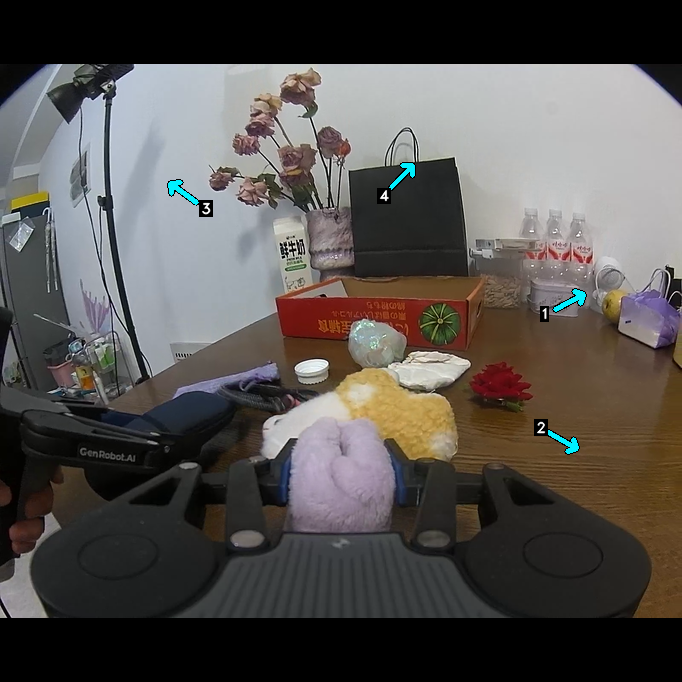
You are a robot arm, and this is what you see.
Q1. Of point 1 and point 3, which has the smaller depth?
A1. point 1

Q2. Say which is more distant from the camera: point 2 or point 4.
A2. point 4

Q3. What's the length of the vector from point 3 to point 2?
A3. 54.4 inches

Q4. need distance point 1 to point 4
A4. 18.7 inches

